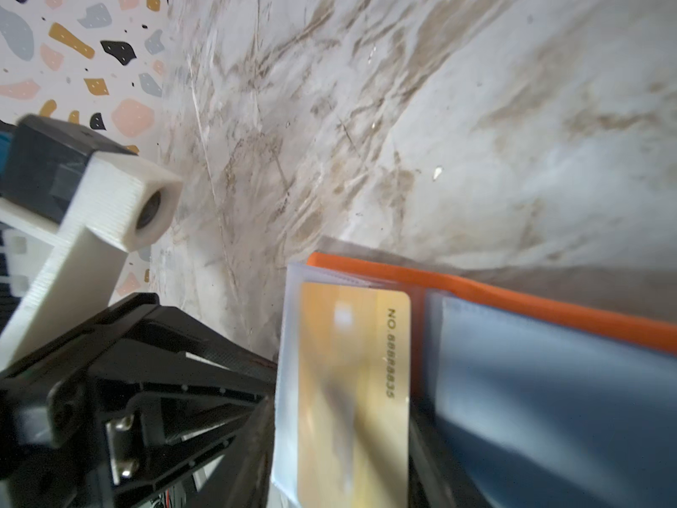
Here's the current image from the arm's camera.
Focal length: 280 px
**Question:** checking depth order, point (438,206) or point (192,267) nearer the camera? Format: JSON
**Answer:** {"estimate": "point (438,206)"}

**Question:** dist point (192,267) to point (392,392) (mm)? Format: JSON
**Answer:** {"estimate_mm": 278}

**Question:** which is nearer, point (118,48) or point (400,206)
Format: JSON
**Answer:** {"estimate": "point (400,206)"}

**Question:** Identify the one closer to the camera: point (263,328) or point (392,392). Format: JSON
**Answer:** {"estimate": "point (392,392)"}

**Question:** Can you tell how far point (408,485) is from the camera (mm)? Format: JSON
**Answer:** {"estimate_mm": 81}

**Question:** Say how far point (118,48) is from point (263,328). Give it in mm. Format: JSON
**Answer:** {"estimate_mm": 539}

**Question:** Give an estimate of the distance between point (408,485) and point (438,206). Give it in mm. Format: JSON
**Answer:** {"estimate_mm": 78}

